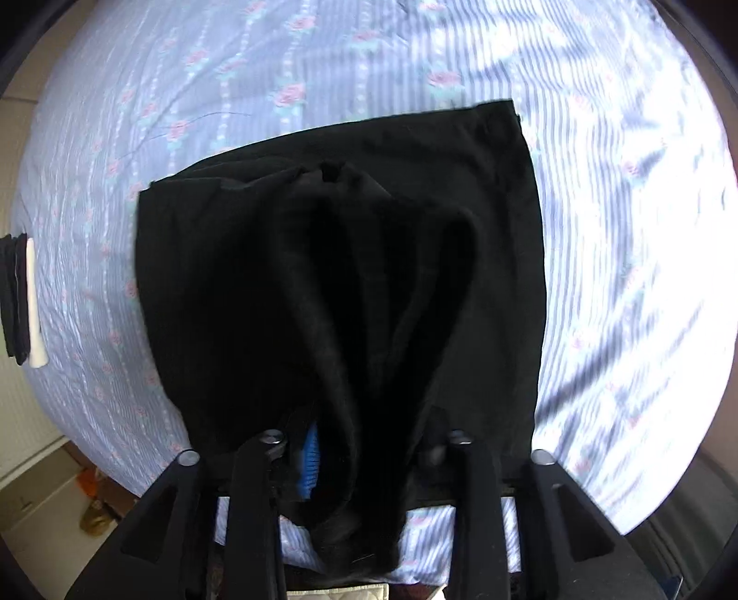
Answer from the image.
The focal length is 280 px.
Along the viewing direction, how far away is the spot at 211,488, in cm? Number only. 6.1
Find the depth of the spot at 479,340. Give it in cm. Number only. 13.9
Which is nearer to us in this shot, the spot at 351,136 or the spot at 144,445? spot at 351,136
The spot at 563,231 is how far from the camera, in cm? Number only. 14.3
